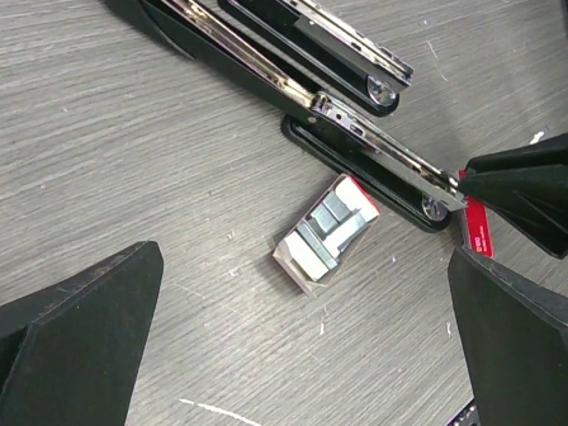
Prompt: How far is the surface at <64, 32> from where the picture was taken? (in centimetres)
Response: 27.1 cm

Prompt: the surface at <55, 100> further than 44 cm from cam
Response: no

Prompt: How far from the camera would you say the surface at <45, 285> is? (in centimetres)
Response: 24.9 cm

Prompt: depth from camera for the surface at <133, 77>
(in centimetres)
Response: 28.6 cm

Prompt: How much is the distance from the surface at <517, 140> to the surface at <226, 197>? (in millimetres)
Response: 307 mm

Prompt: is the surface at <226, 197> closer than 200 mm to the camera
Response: no

